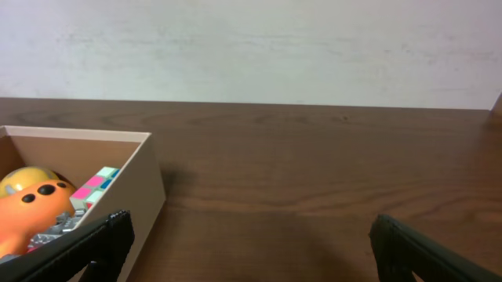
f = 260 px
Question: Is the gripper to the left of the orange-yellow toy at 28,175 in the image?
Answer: nope

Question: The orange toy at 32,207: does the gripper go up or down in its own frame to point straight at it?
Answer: Down.

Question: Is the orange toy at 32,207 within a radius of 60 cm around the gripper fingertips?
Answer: yep

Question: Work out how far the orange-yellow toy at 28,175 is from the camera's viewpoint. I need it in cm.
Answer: Roughly 29.3 cm.

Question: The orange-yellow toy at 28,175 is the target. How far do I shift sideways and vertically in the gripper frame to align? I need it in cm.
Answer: Left 25.7 cm, down 8.8 cm.

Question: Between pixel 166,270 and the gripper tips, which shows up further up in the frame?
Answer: The gripper tips.

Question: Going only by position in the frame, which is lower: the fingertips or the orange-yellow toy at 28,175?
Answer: The fingertips.

